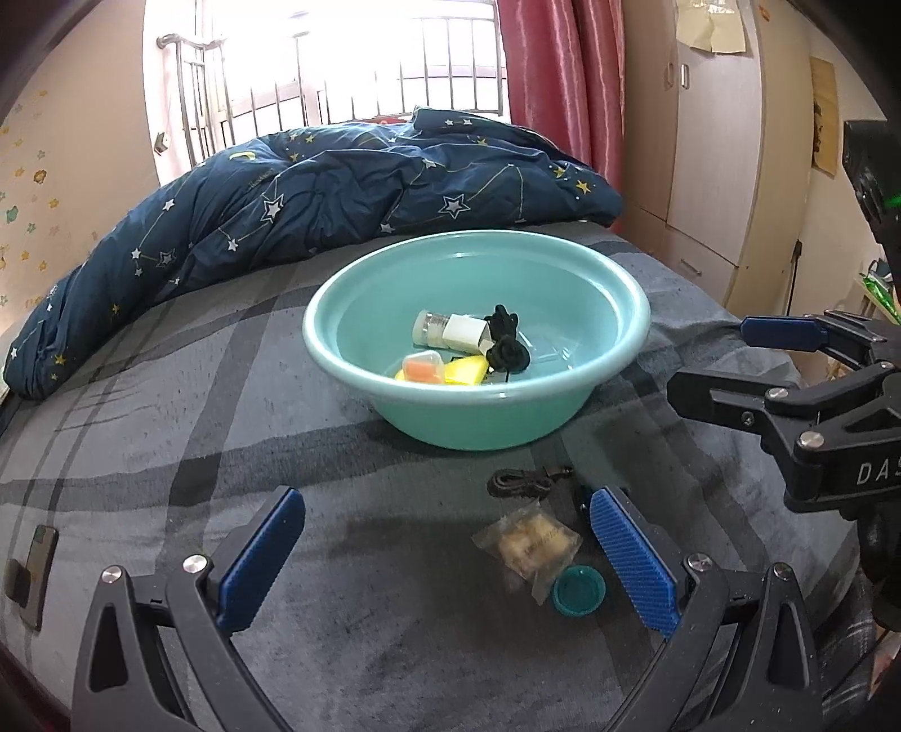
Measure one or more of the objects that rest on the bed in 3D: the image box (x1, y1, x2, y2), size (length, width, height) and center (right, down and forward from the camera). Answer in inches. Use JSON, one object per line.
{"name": "clear plastic food bag", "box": [472, 501, 582, 604], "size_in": [2.3, 1.6, 0.7], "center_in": [1.9, 4.1, 7.1]}
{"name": "black cable", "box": [487, 467, 573, 499], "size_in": [2.4, 0.7, 0.7], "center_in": [2.2, 3.0, 8.4]}

